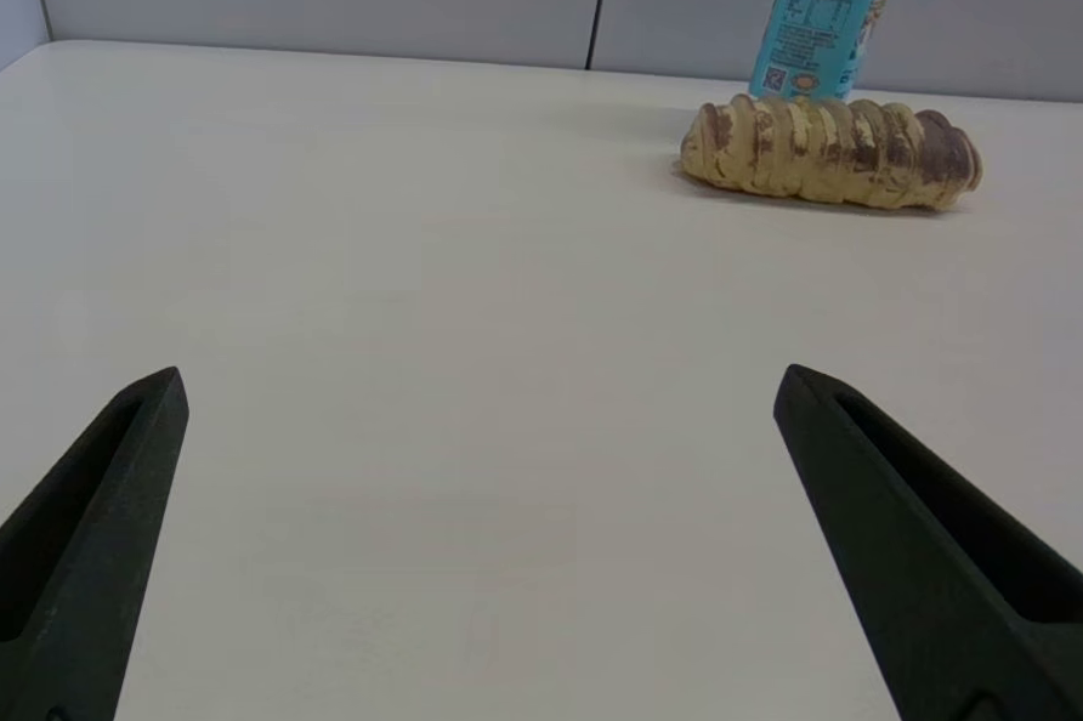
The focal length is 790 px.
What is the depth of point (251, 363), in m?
0.290
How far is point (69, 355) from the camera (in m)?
0.287
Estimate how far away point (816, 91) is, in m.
0.461
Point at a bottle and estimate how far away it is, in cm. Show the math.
Pixel: (828, 29)
Endpoints: (768, 22), (864, 50)
Size in pixels = √((864 − 768)² + (50 − 22)²) = 100 px
True size ≈ 5.6 cm
Depth = focal length × true size / size in pixels = 790 × 5.6 / 100 = 44.2 cm
